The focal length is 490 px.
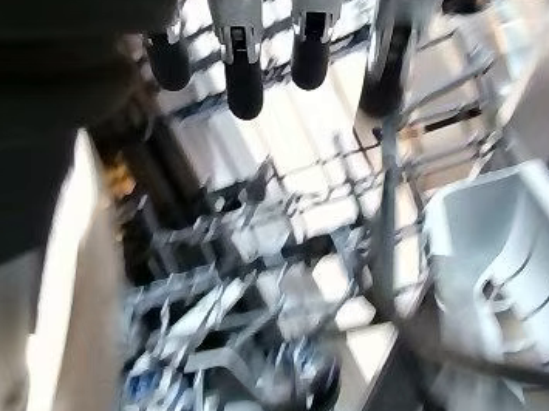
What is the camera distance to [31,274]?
0.258 ft

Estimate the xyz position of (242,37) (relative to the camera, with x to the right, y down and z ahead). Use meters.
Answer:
(-0.010, -0.052, 0.151)

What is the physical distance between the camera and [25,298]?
0.266ft

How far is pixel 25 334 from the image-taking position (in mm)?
87

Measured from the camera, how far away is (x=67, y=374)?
11.3 centimetres

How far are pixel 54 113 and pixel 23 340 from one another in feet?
0.164

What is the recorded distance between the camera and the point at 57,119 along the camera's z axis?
5.9cm

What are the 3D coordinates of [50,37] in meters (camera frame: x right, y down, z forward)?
(-0.025, -0.019, 0.053)

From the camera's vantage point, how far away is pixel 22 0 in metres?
0.048

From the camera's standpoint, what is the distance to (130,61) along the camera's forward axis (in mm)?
67

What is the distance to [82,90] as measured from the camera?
0.059 meters

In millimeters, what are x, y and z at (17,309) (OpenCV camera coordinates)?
(-44, 18, 81)

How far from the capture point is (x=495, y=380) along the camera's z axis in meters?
0.167
